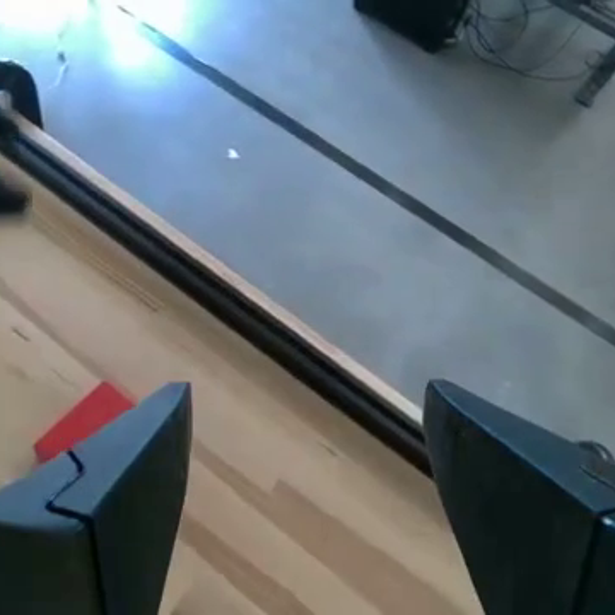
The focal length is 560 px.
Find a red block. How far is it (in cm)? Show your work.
Location: (105, 404)
Edge pixels: (36, 452), (120, 392)
Span in pixels = √((120 - 36)² + (452 - 392)²) = 103 px
True span ≈ 6.2 cm
Depth = focal length × true span / span in pixels = 560 × 6.2 / 103 = 33.7 cm
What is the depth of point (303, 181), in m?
1.845
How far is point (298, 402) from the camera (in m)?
0.408
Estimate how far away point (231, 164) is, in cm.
181.5
